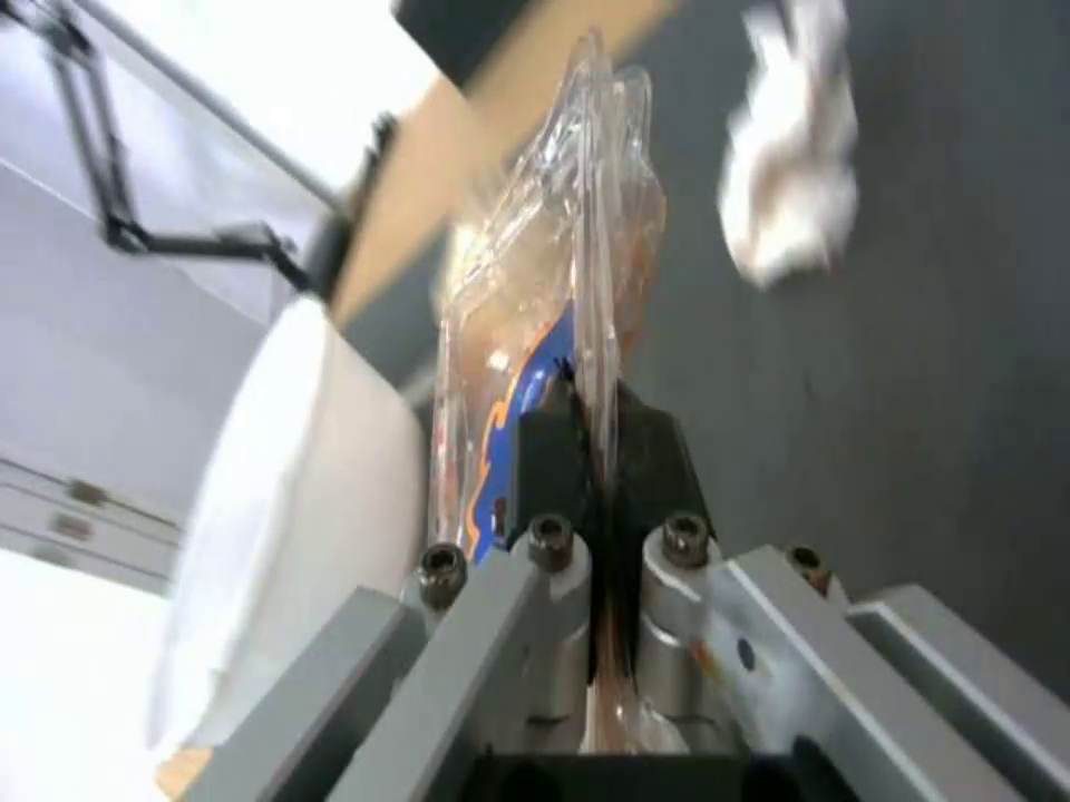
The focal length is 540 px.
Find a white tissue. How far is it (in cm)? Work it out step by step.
Position in the image: (789, 193)
Edge pixels: (729, 143), (853, 143)
Size in pixels = 853 - 729 = 124 px
True size ≈ 5.0 cm
Depth = focal length * true size / size in pixels = 540 * 5.0 / 124 = 21.8 cm
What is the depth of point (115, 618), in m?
0.857
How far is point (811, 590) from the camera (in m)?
0.075
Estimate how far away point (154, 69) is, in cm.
80.4
